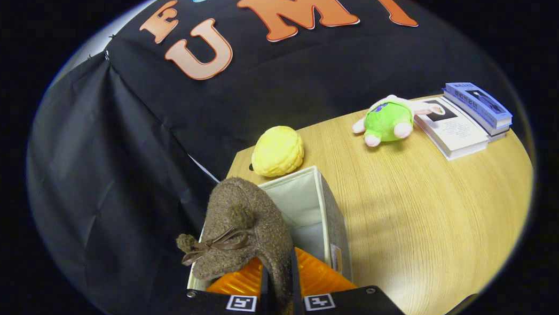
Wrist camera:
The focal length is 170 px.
At which pixel can you see a brown fuzzy shoe, and how far away, in centimetres? If it isn't there, say "n/a".
x=245, y=229, 12.0 cm
Where in the image do you see a yellow round plush, and how far from the camera (in centimetres)? If it isn't there, say "n/a".
x=278, y=151, 45.4 cm
I want to know how far the green plush toy at x=387, y=120 is from the camera. Use centimetres. If it isn't there, say "n/a".
Approximately 33.5 cm
Please compute the straight-line distance between the surface at x=187, y=186 and the surface at x=331, y=77. Use centimetres.
Approximately 82.7 cm
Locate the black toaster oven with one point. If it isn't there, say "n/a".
n/a
Quick one: depth of the surface at x=406, y=133 in centimetres?
Approximately 29.9 cm
